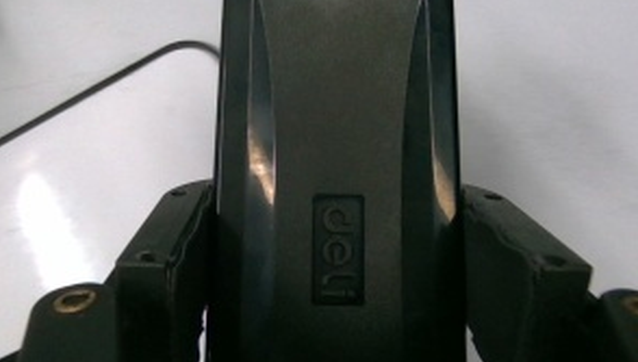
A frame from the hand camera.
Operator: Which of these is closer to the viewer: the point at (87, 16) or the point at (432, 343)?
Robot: Closer: the point at (432, 343)
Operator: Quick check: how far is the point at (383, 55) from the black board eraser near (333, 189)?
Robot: Looks like 26 mm.
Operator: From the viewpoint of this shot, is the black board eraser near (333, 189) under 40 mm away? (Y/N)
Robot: N.
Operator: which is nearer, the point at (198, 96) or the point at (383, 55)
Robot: That would be the point at (383, 55).
